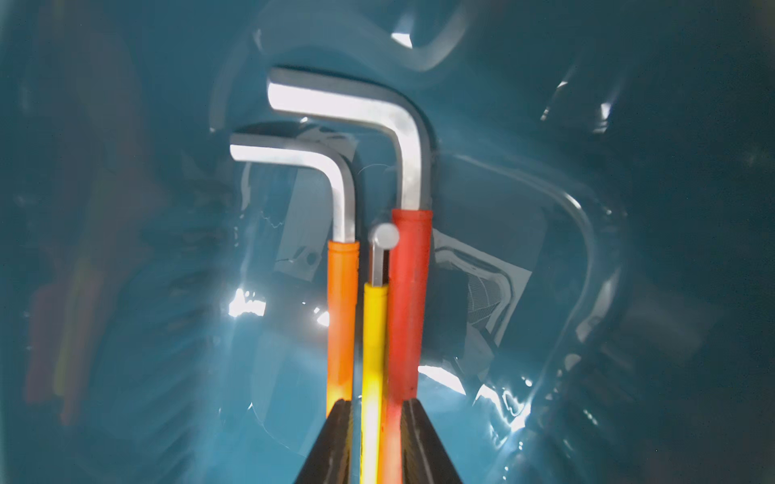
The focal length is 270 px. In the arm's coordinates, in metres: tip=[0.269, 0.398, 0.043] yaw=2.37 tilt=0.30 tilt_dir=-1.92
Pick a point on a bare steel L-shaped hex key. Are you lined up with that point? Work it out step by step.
Bare steel L-shaped hex key: at (254, 148)
Going straight down, the gripper lands at: (380, 399)
Offset right in the picture: about -0.038 m
Offset up in the picture: about 0.080 m
Picture right, in the arm's axes = (cos(yaw), sin(yaw)) = (cos(2.37), sin(2.37)) = (-0.717, 0.697)
Picture up, in the arm's axes = (-sin(yaw), cos(yaw)) = (-0.697, -0.717)
Move = offset right * picture right + offset up * picture up = -0.038 * (-0.717, 0.697) + 0.080 * (-0.697, -0.717) = (-0.029, -0.084) m
Goal = tip + move = (0.269, 0.398) + (-0.029, -0.084) = (0.240, 0.314) m
Distance to move = sqrt((-0.029)^2 + (-0.084)^2) = 0.089 m
Lined up (within 0.02 m)? 0.089 >= 0.02, so no
